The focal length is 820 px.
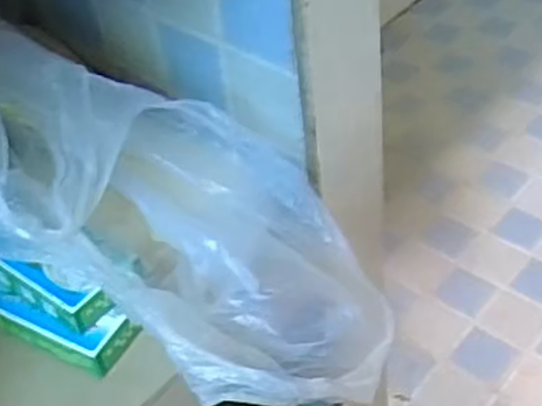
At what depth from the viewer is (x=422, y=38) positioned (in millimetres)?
1473

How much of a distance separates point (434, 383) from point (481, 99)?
556 millimetres

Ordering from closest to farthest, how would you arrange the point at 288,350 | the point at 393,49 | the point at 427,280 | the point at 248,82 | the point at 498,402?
the point at 288,350, the point at 248,82, the point at 498,402, the point at 427,280, the point at 393,49

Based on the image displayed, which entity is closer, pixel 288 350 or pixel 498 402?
pixel 288 350

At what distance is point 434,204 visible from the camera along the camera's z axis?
1.203 m

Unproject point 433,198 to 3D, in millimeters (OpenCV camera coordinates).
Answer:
(240, -6, 1212)

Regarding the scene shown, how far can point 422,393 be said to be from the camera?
978mm

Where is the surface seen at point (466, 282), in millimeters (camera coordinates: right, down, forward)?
(261, 106, 1096)

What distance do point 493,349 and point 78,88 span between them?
66.8 centimetres

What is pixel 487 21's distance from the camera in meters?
1.530

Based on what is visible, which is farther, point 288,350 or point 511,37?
point 511,37

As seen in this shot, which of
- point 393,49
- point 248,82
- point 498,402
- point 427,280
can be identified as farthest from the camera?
point 393,49

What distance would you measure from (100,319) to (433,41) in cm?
104.5

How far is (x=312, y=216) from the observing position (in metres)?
0.572

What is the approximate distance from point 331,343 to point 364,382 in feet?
0.119

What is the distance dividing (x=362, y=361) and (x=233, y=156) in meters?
0.174

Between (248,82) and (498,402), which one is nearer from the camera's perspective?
(248,82)

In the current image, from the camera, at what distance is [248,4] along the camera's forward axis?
0.562 meters

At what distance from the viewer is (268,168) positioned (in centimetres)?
59.2

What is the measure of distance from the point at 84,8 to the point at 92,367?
30.8cm

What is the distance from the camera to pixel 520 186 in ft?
3.961

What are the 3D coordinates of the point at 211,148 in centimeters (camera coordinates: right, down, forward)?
(-4.3, -3.9, 59.4)

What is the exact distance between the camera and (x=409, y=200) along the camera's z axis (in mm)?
1181
